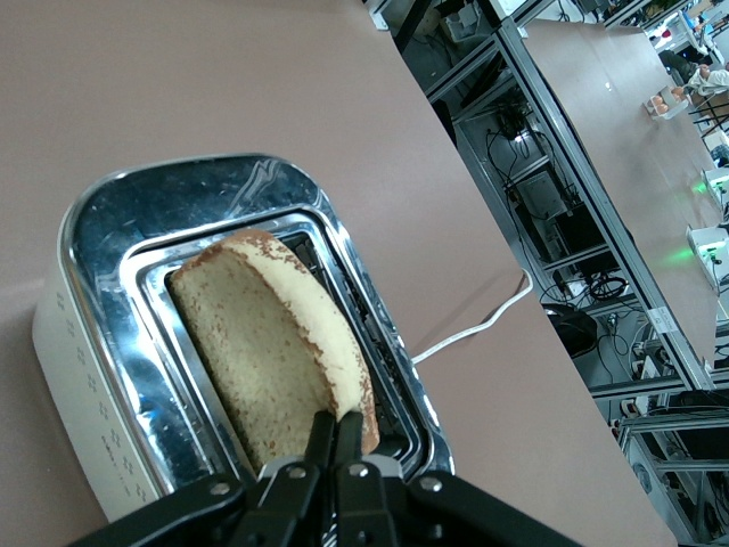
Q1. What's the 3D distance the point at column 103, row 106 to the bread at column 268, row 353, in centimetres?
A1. 34.5

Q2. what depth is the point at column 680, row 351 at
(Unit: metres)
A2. 1.225

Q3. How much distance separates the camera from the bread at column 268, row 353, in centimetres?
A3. 16.9

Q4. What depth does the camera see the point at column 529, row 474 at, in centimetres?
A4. 59.0

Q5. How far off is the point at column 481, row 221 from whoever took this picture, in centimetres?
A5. 72.7

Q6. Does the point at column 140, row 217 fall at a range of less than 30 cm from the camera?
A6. yes

